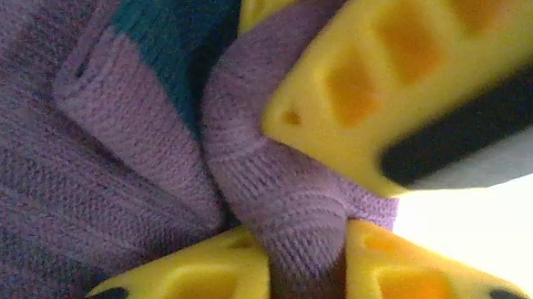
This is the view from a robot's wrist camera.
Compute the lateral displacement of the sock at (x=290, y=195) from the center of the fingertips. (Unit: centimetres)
Left: 0.3 cm.
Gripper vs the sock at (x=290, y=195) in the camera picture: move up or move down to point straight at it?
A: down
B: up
B
